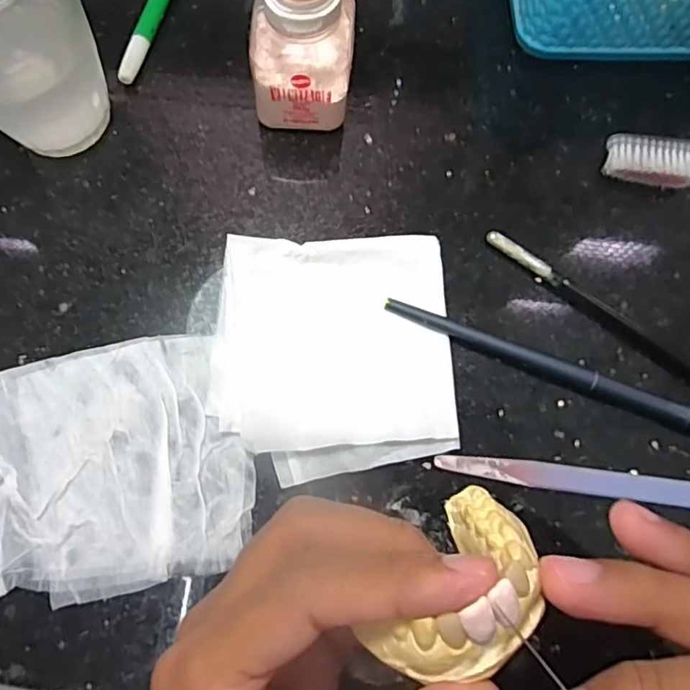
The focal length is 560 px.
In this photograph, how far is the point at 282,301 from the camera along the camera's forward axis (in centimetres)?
22.7

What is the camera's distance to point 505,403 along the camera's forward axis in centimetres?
23.6

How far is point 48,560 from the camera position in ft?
0.686

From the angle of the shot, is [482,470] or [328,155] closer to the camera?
[482,470]

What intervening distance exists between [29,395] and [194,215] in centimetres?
10.2

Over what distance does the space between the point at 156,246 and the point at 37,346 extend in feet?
0.212

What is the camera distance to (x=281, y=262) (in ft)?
0.745

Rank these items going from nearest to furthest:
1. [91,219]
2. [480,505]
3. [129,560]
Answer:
[480,505] → [129,560] → [91,219]

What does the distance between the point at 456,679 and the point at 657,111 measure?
0.833ft

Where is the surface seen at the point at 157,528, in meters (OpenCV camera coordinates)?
(-0.071, 0.068, 0.214)

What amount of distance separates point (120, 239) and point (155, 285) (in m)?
0.027

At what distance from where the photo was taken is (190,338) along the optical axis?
0.754ft

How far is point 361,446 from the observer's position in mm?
221

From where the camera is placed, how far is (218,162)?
247 millimetres

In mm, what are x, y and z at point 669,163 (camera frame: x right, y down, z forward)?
(137, -79, 248)

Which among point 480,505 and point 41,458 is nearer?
point 480,505

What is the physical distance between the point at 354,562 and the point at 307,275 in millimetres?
120

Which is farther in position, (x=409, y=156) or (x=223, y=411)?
(x=409, y=156)

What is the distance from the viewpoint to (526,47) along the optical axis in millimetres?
264

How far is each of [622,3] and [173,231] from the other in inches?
8.41

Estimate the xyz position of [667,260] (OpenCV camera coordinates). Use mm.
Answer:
(135, -37, 251)

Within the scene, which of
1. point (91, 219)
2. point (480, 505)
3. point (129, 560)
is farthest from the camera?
point (91, 219)

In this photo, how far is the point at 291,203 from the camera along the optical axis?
24.6 cm
